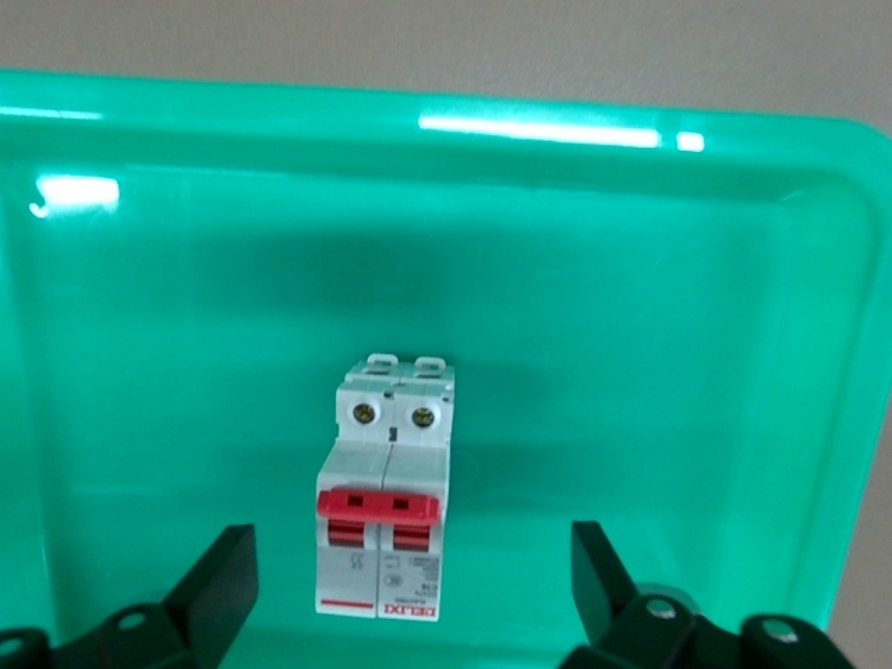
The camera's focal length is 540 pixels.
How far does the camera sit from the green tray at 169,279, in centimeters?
I'd estimate 19.7 cm.
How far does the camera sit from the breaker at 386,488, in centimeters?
I'd estimate 14.6 cm.
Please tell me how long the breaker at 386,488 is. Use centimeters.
Around 8.7 cm, longest side.
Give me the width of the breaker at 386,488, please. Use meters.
0.035 m
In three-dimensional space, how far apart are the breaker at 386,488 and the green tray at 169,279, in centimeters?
It's about 11.8 cm.
